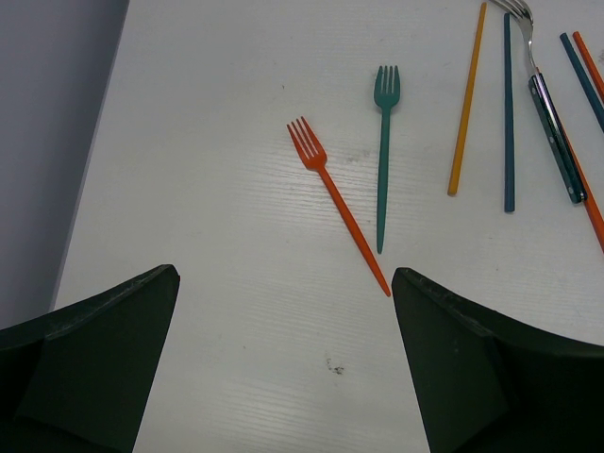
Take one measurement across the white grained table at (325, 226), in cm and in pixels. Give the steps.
Actual size ≈ 47.1 cm
Opposite edges: (74, 226), (591, 226)
Size in the image = 591 - 74 = 517 px
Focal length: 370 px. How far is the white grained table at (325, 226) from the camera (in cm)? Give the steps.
Depth = focal length × actual size / size in the image = 370 × 47.1 / 517 = 33.7 cm
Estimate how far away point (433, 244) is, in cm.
31.3
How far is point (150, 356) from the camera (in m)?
0.124
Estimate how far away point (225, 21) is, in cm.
38.4
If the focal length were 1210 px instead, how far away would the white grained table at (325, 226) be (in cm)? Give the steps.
Depth = focal length × actual size / size in the image = 1210 × 47.1 / 517 = 110.2 cm
